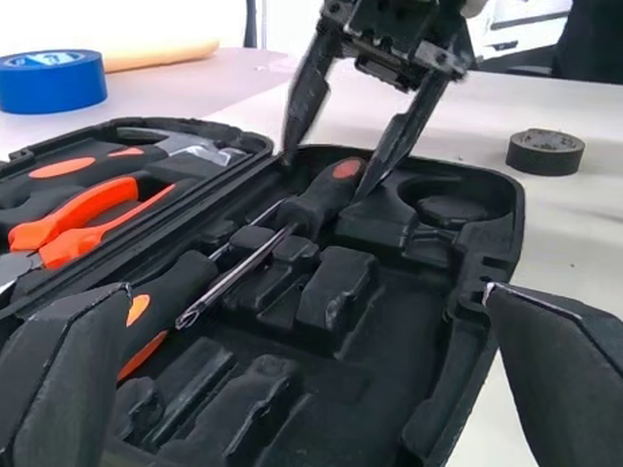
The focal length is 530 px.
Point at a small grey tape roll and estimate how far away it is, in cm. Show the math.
Location: (545, 152)
Opposite edges: (510, 145), (580, 160)
Size in pixels = sqrt((580 - 510)^2 + (160 - 145)^2) = 72 px
Physical size: about 4.6 cm
Distance = focal length * physical size / size in pixels = 530 * 4.6 / 72 = 33.9 cm
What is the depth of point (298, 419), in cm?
16.6
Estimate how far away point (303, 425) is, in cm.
16.4
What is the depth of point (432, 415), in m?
0.147
